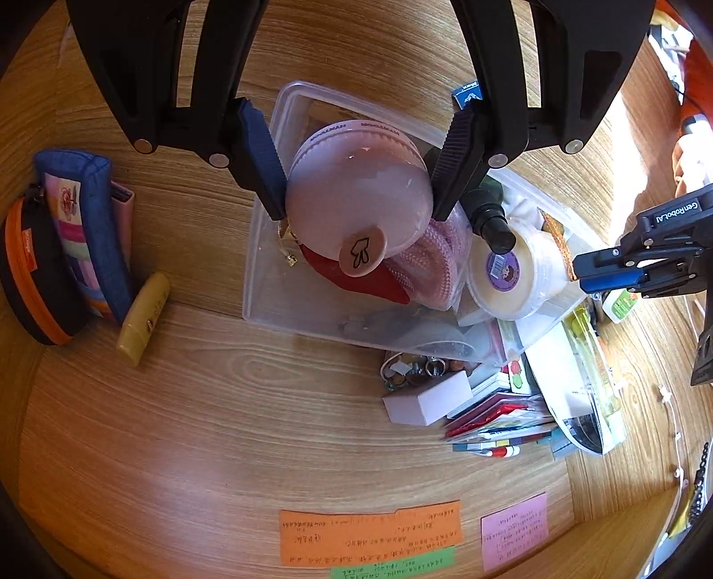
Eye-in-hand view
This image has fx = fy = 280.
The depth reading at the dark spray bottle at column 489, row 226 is 12 cm.
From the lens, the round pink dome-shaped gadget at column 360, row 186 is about 9 cm away.
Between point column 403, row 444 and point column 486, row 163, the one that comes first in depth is point column 486, row 163.
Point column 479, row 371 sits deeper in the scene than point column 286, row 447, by 5 cm.
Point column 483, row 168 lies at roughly 8 cm from the camera.
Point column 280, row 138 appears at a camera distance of 10 cm.
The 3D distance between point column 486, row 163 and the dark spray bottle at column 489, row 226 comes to 5 cm.
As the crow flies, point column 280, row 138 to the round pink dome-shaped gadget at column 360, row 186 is 5 cm.
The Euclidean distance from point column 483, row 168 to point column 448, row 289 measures 8 cm.
